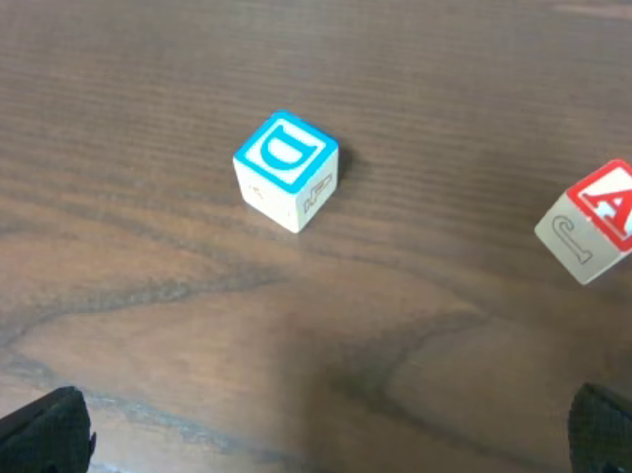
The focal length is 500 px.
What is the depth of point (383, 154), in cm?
21.7
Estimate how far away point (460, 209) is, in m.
0.204
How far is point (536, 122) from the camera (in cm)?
22.4
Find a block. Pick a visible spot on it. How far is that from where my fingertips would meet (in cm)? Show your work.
Where the fingertips would meet: pixel (320, 425), depth: about 9.5 cm
Block: pixel (611, 210), depth: about 17.3 cm
Ahead = object depth - fingertip depth = 17.3 - 9.5 = 7.8 cm
Right of the fingertips: about 10.2 cm
Down from the fingertips: about -4.7 cm
Straight-line distance = sqrt(ahead^2 + right^2 + down^2) = sqrt(7.8^2 + 10.2^2 + (-4.7)^2) = 13.7 cm
